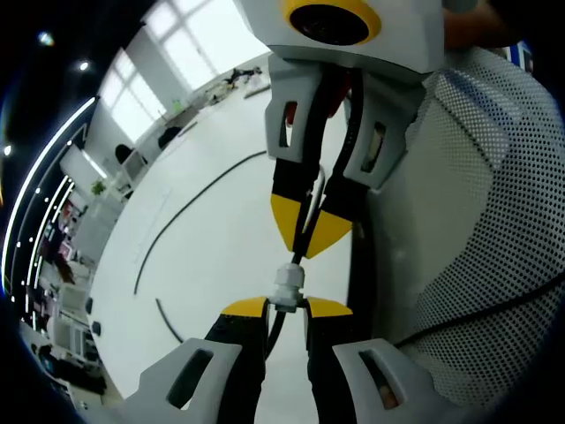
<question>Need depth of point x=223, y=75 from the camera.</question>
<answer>170.7 centimetres, roughly.</answer>
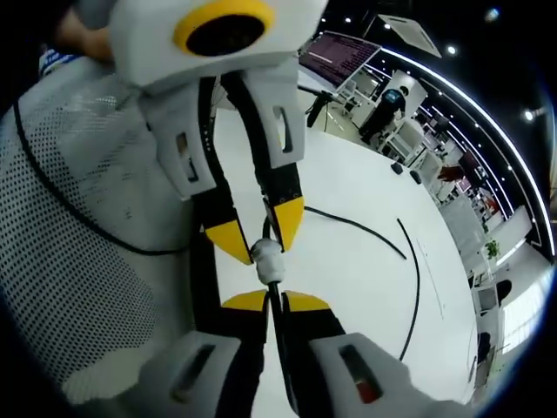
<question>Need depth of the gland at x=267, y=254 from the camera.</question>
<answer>11.9 centimetres, roughly.</answer>
